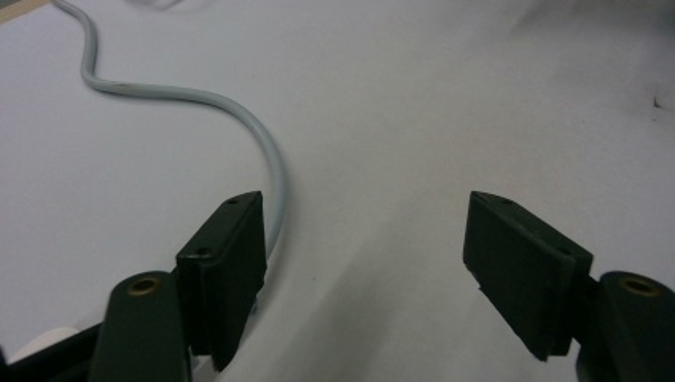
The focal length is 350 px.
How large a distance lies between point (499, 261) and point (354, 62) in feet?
0.637

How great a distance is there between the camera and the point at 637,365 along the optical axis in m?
0.049

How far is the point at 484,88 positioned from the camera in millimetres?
222

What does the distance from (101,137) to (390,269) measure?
0.188 metres

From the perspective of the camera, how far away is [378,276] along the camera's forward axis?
0.490 feet

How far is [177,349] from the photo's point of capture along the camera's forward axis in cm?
5.2

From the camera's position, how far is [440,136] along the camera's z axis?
0.198m

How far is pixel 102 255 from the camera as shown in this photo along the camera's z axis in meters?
0.161

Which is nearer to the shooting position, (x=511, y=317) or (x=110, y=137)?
(x=511, y=317)

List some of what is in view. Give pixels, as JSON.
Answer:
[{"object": "cable", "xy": [271, 150]}]

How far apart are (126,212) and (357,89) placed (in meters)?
0.151

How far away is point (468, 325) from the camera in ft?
0.446

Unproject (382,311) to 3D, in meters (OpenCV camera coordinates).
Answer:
(0.018, 0.049, 0.141)

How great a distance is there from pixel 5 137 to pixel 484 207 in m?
0.274

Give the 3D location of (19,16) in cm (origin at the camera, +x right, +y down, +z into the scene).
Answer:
(-28.0, -15.4, 30.4)

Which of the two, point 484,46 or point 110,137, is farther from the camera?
point 484,46

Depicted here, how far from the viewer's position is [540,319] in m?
0.071

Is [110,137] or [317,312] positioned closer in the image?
[317,312]
